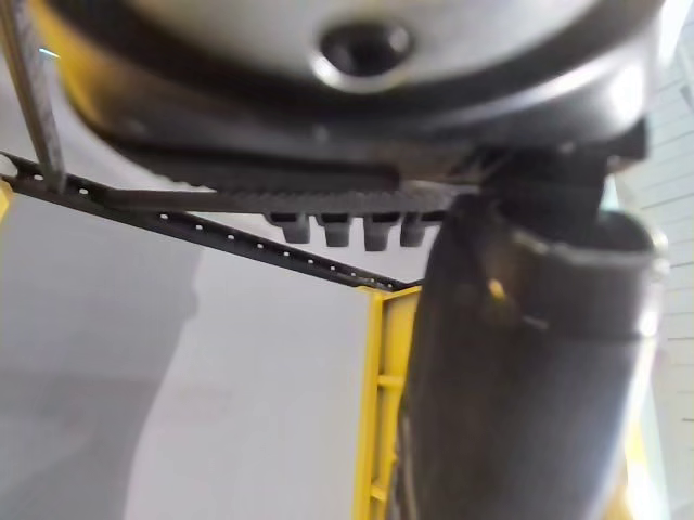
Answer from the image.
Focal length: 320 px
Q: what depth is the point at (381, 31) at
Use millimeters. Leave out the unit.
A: 42
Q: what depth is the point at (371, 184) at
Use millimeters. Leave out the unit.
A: 60
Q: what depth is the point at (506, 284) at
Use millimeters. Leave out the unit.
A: 50
